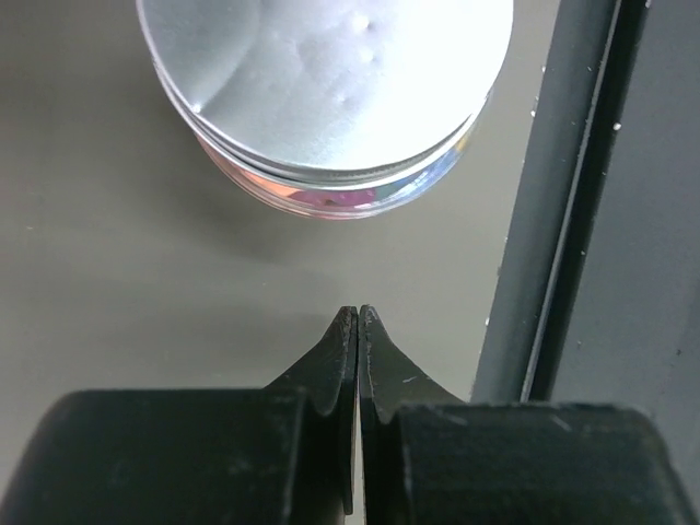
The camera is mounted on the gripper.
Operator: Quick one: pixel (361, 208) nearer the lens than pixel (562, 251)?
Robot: yep
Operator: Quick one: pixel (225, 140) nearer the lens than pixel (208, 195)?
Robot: yep
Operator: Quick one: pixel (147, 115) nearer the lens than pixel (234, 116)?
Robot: nope
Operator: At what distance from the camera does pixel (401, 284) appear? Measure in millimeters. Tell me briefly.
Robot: Relative to the camera, pixel (401, 284) sits at a depth of 184 millimeters.
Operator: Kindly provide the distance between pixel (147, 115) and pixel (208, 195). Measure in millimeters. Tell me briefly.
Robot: As the crow flies, pixel (147, 115) to pixel (208, 195) is 35 millimeters.
